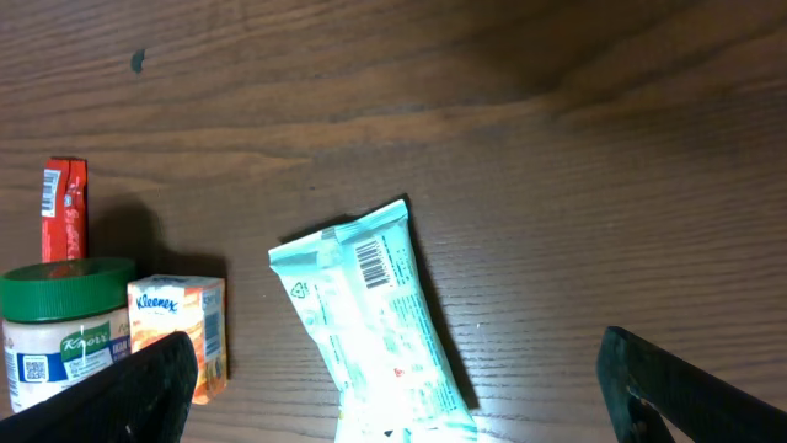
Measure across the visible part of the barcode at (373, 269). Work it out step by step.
Actual size ≈ 2.3 cm
Edge pixels: (365, 244), (378, 285)
Apparent size = √((378 - 365)² + (285 - 244)²) = 43 px
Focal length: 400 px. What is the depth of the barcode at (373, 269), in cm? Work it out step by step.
Distance = focal length · actual size / apparent size = 400 · 2.3 / 43 = 21.4 cm
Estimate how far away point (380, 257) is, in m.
0.21
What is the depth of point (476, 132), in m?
0.21
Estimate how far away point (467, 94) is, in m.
0.21
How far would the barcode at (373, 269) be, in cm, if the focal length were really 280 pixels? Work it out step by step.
Distance = focal length · actual size / apparent size = 280 · 2.3 / 43 = 15.0 cm
